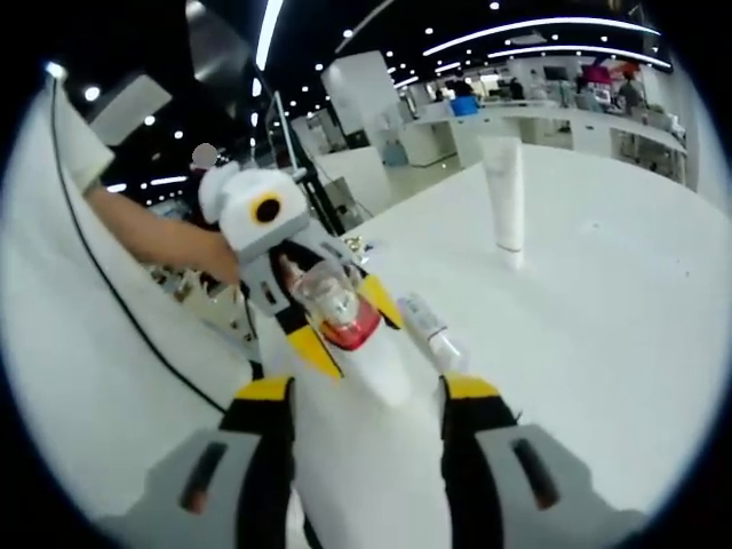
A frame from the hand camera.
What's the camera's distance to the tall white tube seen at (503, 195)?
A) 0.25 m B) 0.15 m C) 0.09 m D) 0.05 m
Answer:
A) 0.25 m
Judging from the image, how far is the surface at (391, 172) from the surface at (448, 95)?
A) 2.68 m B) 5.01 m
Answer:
A) 2.68 m
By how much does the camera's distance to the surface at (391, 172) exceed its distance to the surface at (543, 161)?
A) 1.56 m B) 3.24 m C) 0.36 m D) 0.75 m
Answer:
B) 3.24 m
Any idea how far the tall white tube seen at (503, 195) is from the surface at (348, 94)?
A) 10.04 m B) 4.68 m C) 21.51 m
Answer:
B) 4.68 m
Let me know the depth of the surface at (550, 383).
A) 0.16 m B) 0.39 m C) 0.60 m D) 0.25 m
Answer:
A) 0.16 m
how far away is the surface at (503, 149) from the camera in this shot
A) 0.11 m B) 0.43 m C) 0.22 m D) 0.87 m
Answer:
C) 0.22 m
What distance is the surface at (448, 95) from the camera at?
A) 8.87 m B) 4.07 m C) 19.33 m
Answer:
B) 4.07 m
